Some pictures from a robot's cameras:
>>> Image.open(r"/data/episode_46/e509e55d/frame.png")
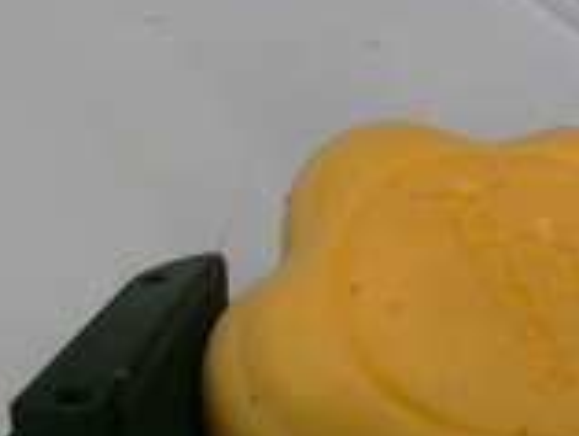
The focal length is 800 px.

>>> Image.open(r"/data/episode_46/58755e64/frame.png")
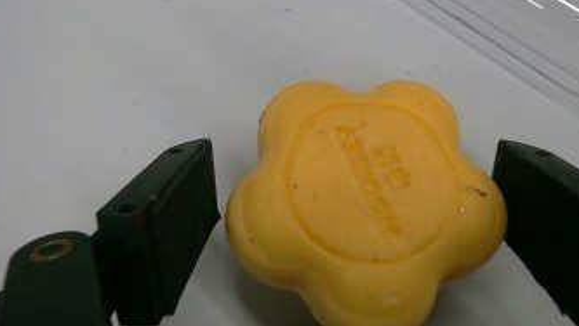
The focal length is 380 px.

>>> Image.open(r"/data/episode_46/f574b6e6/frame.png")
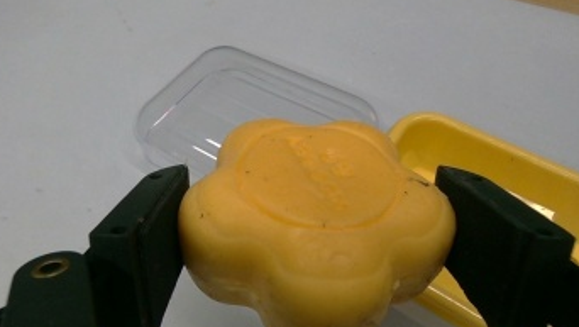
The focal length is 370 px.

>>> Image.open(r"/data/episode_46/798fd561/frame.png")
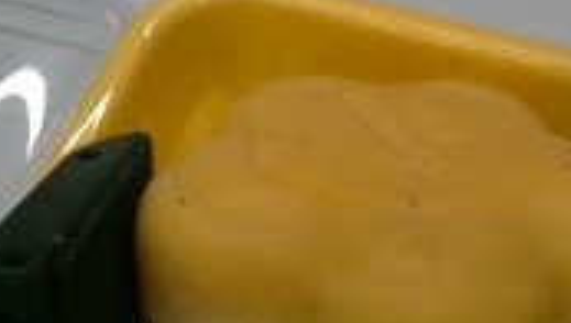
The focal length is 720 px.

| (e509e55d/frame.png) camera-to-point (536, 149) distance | 8.1 cm. |
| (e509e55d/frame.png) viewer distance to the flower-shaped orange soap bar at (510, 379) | 6.6 cm. |
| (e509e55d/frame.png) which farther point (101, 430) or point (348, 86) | Point (348, 86). |
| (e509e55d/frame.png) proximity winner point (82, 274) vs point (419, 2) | Point (82, 274). |
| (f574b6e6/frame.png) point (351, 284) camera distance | 6.4 cm. |
